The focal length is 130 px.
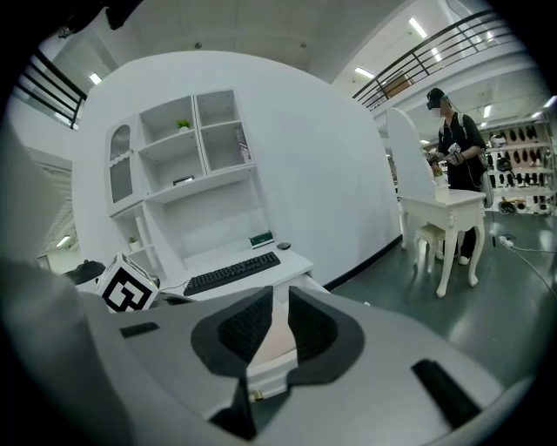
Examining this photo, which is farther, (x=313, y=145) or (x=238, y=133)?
(x=313, y=145)

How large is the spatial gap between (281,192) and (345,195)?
27.04 inches

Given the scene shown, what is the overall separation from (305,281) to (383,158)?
1996mm

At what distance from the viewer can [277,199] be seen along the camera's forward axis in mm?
1038

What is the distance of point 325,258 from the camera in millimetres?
1210

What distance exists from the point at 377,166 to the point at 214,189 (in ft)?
6.146

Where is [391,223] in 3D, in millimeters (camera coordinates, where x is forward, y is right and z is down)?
(1526, 1546, 5)

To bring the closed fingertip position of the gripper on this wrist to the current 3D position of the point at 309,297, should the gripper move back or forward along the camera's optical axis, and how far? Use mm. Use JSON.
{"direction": "back", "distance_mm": 23}

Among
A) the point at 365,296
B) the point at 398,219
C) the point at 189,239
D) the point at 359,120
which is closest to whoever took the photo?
the point at 189,239

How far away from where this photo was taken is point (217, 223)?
0.929m

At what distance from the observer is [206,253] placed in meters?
0.873

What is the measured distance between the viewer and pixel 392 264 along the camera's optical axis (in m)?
1.282

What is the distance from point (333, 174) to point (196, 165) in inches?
47.04

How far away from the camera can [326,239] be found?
120.1cm

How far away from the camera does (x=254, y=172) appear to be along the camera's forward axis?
802mm

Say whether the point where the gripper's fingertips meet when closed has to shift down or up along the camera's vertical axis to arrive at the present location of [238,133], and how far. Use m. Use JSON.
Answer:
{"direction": "up", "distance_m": 0.624}

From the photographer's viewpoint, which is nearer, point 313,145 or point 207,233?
point 207,233

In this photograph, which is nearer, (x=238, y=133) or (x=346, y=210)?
(x=238, y=133)

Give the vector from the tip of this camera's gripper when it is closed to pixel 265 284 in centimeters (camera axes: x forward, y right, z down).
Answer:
(31.9, -4.5, 15.8)

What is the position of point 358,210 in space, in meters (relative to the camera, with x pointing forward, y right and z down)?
(1.306, 0.839, -0.138)

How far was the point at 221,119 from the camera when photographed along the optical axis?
0.851 meters

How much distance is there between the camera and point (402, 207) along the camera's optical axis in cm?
128.1

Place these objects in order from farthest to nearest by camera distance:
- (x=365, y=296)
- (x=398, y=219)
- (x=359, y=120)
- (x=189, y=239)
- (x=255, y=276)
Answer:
1. (x=398, y=219)
2. (x=359, y=120)
3. (x=365, y=296)
4. (x=189, y=239)
5. (x=255, y=276)

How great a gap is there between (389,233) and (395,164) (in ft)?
3.088

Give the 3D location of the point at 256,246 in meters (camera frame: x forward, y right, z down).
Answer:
(0.898, -0.173, 0.167)

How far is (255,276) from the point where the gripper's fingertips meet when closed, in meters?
0.430

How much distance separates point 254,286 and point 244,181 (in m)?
0.793
